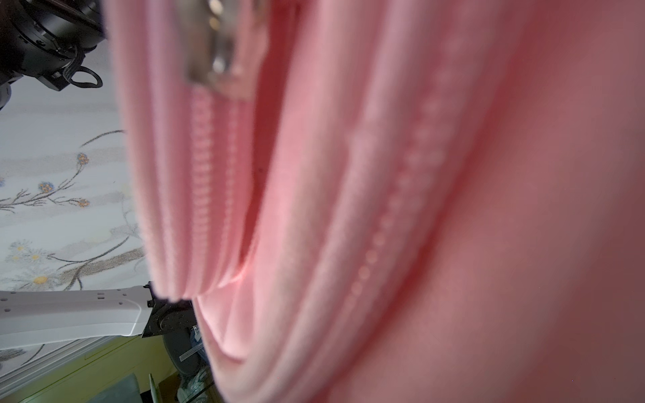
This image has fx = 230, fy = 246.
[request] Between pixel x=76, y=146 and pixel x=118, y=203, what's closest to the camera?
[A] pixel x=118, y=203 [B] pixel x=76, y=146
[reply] B
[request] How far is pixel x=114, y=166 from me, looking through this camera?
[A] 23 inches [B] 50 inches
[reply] A
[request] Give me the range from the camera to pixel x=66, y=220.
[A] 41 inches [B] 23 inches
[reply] B
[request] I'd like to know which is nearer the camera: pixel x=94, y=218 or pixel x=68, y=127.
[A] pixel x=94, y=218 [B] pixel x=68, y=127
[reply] B
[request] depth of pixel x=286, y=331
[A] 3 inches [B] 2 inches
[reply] A
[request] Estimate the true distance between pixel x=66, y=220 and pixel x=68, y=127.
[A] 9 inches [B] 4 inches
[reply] A
